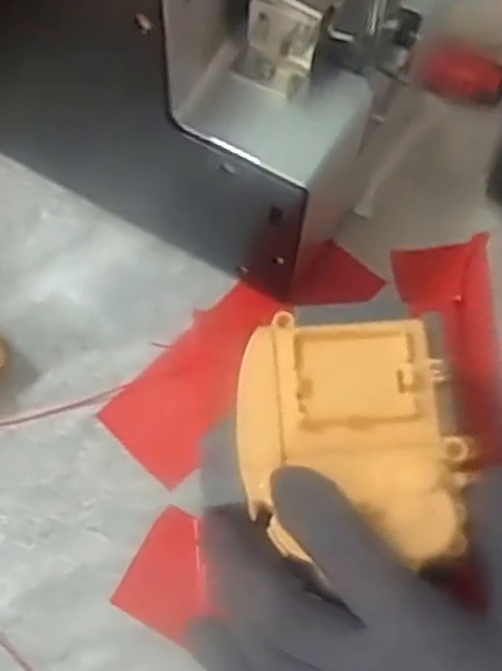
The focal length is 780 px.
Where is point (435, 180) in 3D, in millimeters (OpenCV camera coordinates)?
(80, -65, 384)

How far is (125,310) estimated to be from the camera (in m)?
0.355

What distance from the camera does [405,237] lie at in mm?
374

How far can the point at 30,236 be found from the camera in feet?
1.216

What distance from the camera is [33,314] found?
0.354 metres

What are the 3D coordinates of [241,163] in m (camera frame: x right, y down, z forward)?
(-0.005, -0.057, 0.294)

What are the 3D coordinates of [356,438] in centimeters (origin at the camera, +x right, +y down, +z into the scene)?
(3.5, 3.6, 27.1)

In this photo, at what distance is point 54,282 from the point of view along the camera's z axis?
361 mm

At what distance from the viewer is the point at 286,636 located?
0.806 ft

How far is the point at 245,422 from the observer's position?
0.889ft

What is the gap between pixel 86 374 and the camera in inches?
13.37

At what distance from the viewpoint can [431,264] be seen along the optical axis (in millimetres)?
366

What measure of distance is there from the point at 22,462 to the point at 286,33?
18.8 centimetres
